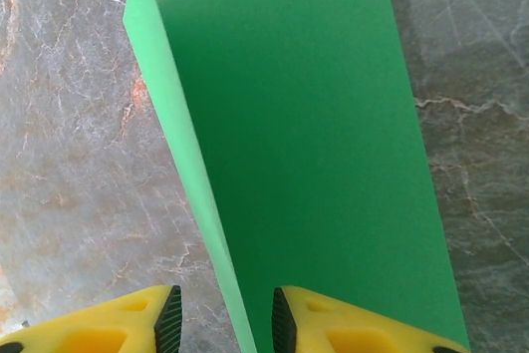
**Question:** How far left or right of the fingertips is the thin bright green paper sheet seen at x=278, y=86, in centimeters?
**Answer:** 1.4 cm right

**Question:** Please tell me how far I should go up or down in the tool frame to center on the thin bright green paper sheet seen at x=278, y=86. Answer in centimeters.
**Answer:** 4.3 cm up

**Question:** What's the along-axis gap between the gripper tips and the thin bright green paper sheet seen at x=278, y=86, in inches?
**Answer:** 1.3 in

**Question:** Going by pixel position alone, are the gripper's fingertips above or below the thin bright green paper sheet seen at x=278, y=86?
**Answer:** below

